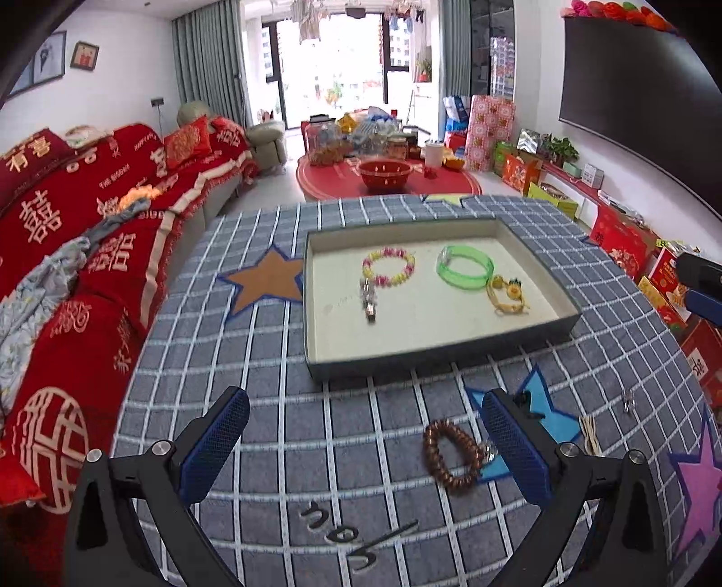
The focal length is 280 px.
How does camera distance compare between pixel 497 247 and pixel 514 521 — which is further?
pixel 497 247

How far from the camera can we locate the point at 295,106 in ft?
11.58

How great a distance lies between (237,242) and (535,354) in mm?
453

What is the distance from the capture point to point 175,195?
101.2cm

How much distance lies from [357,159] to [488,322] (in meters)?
1.09

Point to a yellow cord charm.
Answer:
[505,294]

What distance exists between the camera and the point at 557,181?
1.61 metres

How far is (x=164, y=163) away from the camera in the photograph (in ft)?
4.78

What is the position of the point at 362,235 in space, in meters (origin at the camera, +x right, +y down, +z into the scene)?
(-0.003, -0.099, 0.369)

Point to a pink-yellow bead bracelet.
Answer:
(388, 267)

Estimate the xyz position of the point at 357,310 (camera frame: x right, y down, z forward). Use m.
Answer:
(-0.008, 0.002, 0.293)

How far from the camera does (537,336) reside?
0.24m

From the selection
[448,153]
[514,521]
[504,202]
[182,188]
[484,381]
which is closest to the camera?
[514,521]

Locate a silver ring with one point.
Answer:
[627,401]

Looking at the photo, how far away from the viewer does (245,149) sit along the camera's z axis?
1.78 meters

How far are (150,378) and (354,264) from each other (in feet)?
0.94

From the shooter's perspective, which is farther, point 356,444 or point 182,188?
point 182,188

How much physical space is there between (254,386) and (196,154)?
205.6 cm

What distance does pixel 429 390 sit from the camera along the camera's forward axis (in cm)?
22.7

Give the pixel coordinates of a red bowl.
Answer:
(383, 172)

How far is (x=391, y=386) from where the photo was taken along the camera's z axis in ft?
0.77

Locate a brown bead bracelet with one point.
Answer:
[449, 456]

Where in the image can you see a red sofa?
[113,290]
